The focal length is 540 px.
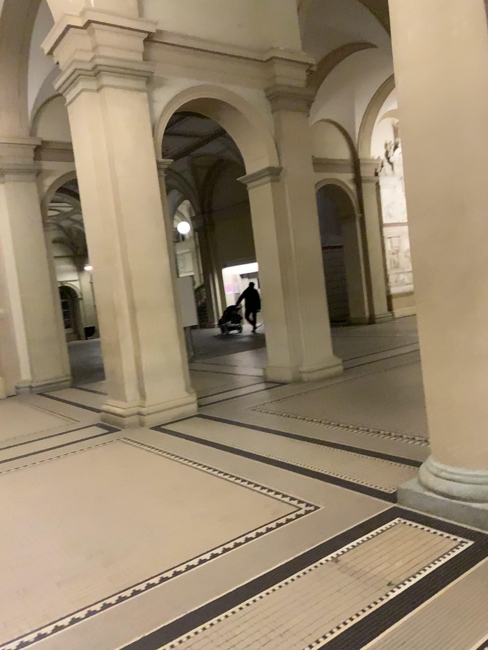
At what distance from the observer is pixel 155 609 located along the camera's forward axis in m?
2.55

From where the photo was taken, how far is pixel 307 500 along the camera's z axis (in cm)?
358

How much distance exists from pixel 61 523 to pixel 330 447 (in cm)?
222

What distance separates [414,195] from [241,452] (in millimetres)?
2697

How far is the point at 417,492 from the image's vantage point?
3291 mm

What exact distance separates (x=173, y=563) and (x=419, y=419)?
2.82 meters

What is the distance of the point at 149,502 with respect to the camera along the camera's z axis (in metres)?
3.88

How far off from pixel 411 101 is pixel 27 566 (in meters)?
3.44

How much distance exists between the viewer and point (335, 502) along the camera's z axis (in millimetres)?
3490

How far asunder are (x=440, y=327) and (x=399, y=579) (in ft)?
4.46

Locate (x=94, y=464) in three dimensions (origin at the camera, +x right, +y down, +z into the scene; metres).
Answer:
(-1.35, 1.33, 4.91)

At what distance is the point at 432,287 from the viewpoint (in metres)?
3.08

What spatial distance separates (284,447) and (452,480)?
1849 mm

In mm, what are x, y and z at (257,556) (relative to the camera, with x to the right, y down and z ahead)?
(75, 1292, 2934)

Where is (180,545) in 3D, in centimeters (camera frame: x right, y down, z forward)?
(-36, 133, 317)

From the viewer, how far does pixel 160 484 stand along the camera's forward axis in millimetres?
4211

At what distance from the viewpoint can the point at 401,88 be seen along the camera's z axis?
3.08 metres

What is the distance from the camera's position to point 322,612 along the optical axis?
7.70ft
